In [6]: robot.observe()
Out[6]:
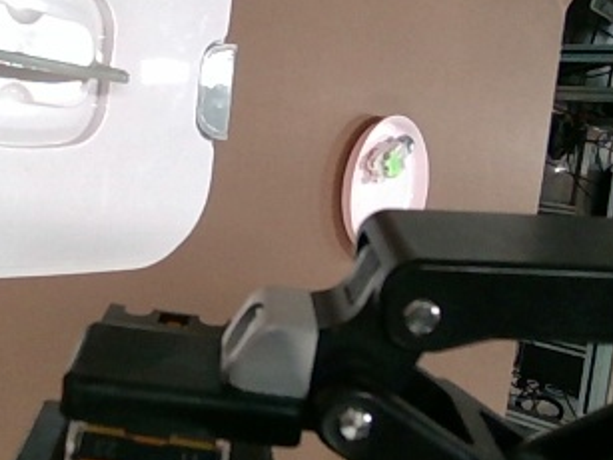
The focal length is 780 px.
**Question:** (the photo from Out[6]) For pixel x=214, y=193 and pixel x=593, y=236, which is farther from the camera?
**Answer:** pixel x=214, y=193

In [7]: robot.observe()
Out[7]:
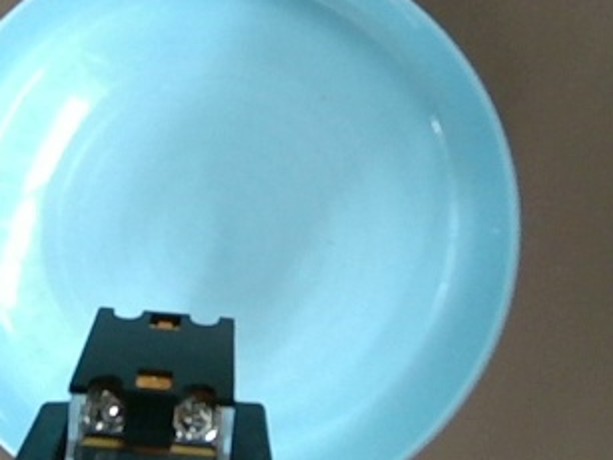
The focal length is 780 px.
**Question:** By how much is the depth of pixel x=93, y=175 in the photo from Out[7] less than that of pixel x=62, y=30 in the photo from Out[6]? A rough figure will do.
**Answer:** 6 inches

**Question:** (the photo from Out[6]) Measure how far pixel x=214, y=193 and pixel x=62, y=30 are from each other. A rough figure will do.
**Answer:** 14 inches

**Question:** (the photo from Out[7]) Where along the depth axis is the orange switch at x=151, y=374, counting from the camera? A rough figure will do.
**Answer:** 5 inches

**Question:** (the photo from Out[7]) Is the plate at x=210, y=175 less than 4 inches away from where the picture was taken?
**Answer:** no

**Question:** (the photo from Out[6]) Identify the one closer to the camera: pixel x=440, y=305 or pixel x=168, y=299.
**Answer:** pixel x=440, y=305

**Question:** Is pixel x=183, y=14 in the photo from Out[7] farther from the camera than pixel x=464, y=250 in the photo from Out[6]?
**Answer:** yes

